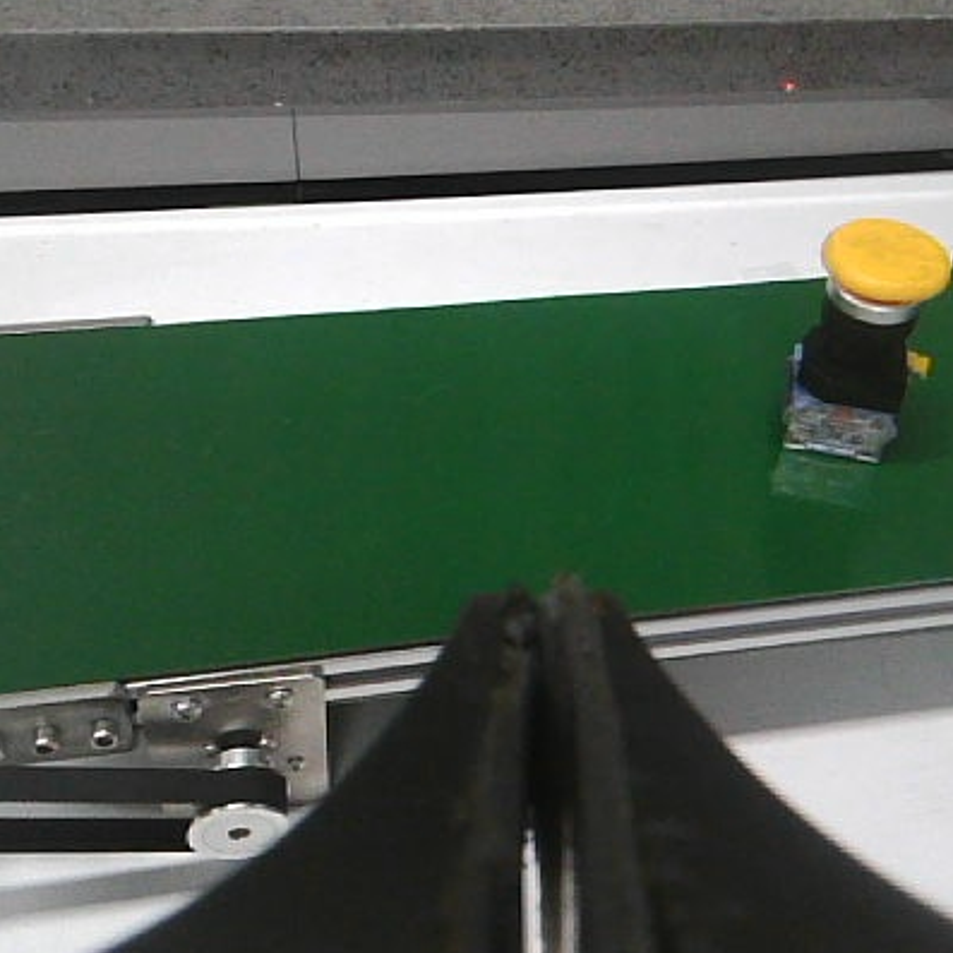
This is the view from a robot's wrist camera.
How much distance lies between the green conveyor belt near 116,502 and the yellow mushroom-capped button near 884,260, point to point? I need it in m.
0.241 m
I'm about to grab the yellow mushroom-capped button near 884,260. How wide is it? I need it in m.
0.037 m
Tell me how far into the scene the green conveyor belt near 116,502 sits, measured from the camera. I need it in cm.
35.9 cm
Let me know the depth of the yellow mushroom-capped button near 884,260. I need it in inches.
13.6 in
